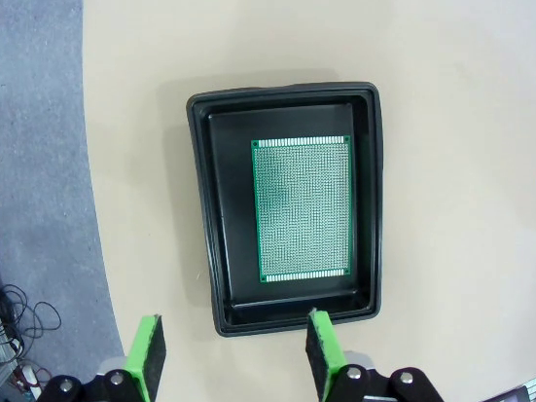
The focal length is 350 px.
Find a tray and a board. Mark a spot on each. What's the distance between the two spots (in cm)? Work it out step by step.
Tray: at (233, 217), depth ≈ 28.2 cm
Board: at (303, 208), depth ≈ 28.1 cm
Offset in the image plane ≈ 5.7 cm
Depth offset = 28.2 - 28.1 = 0.1 cm
Distance = √(offset in the image plane² + depth offset²) = √(5.7² + 0.1²) = 5.7 cm
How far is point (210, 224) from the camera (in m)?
0.260
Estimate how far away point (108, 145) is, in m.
0.269
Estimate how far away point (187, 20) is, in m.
0.243
